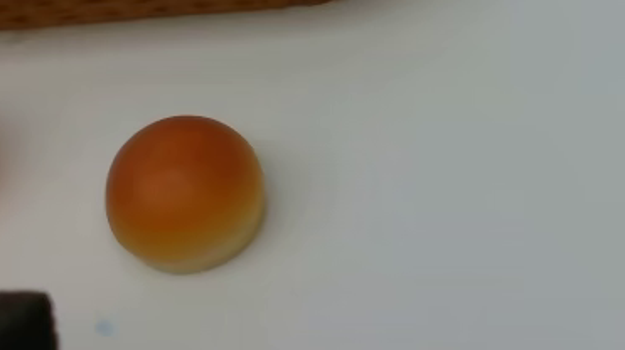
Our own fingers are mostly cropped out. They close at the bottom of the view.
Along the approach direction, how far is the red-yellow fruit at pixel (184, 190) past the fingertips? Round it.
Around 10 in forward.

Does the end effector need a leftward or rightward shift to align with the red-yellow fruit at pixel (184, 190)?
Left!

